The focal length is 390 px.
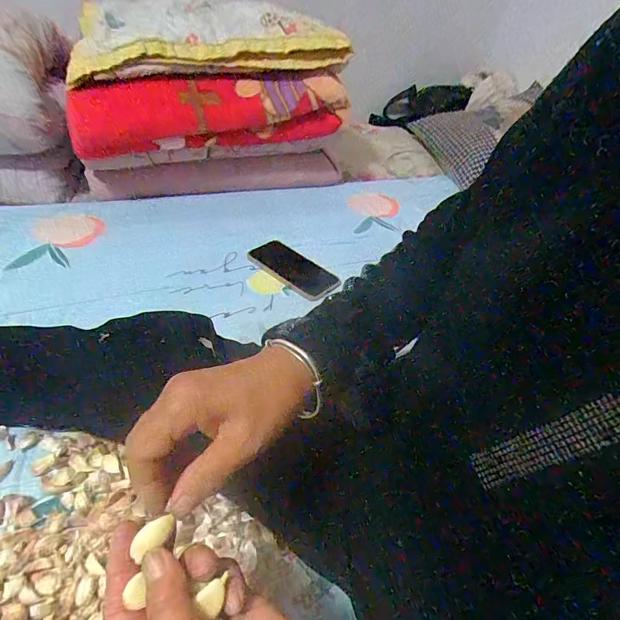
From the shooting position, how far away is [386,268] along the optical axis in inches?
12.58

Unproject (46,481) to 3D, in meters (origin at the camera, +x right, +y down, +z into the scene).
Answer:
(-0.268, 0.175, 0.400)

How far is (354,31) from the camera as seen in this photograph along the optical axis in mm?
829

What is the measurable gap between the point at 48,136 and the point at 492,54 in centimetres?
141.5

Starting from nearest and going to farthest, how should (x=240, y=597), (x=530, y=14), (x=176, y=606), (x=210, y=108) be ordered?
(x=176, y=606)
(x=240, y=597)
(x=210, y=108)
(x=530, y=14)

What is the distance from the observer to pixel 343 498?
1.121 ft

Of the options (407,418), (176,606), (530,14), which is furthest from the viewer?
(530,14)

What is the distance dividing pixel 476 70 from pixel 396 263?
4.513 ft

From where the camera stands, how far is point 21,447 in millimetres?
427

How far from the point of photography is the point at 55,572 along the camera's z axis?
1.100ft

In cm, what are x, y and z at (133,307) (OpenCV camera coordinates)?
(-26.9, -0.3, 59.8)

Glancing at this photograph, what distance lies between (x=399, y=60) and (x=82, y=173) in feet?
3.010

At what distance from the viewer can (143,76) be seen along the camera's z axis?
28.67 inches

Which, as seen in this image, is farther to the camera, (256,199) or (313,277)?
(256,199)

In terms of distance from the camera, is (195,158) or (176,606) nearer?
(176,606)

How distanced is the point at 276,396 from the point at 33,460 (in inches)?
13.55

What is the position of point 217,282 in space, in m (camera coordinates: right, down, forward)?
(-0.157, -0.047, 0.665)

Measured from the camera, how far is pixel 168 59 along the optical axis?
74.3 centimetres

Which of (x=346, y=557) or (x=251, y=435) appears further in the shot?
(x=346, y=557)

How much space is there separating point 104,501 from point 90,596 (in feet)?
0.259

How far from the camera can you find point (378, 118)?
4.480 feet

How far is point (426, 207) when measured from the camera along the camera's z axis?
897 millimetres

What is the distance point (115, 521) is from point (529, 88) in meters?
1.559
